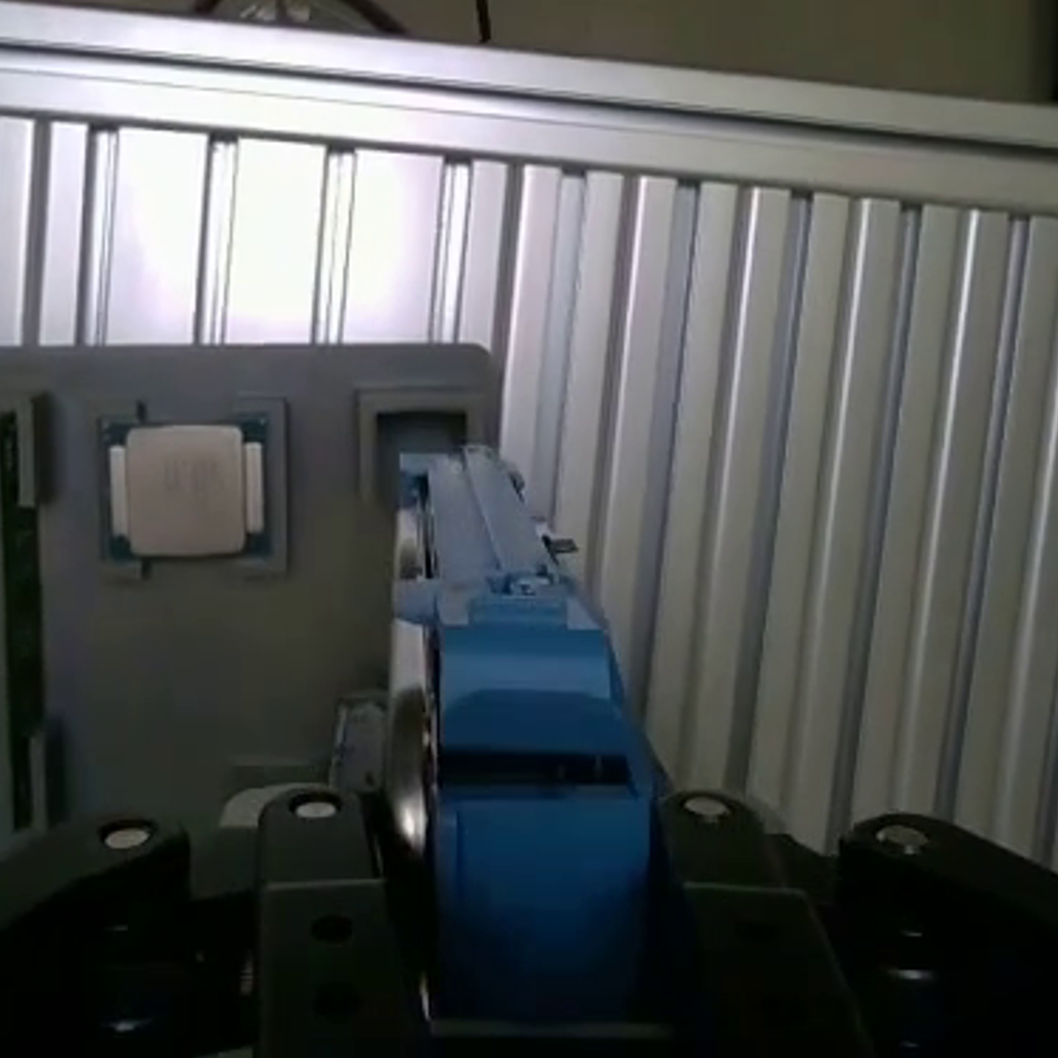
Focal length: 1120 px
Operator: Is the small square silvery chip at pixel (177, 503)'s width under 0.03 m?
Robot: no
